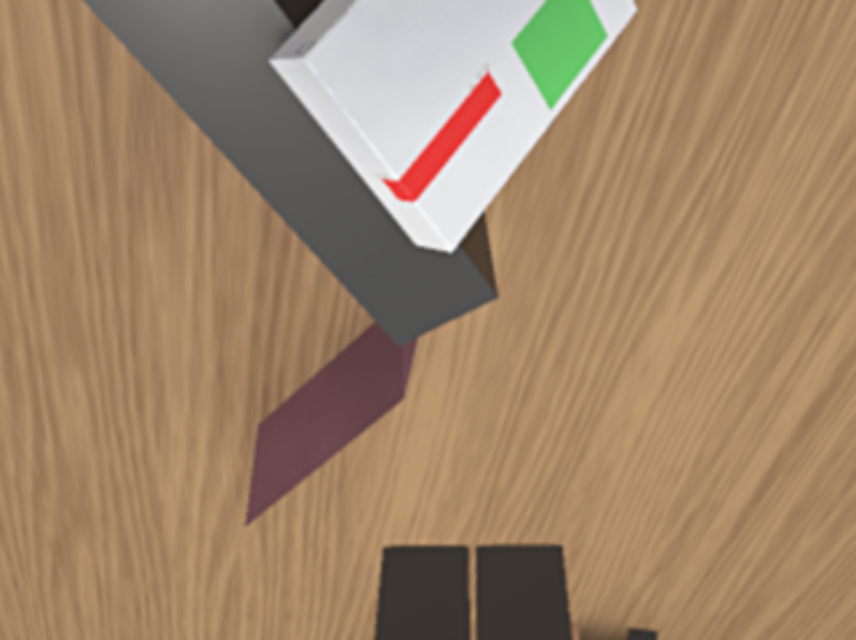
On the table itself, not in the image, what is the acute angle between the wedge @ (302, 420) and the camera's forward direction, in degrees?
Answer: 45
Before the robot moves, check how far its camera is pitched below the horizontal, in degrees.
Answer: 48
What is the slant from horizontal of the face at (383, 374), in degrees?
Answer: 90
